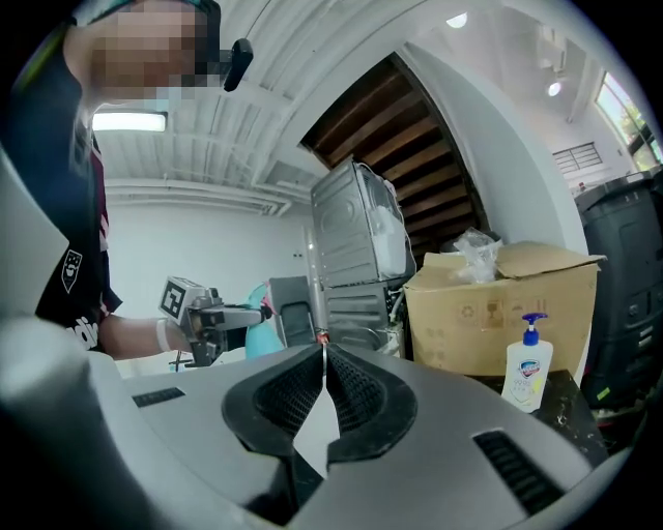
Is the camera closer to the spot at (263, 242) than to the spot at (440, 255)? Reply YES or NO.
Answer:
NO
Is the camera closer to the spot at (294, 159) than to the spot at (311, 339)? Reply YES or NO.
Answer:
YES
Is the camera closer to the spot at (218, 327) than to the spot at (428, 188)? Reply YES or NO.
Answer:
YES
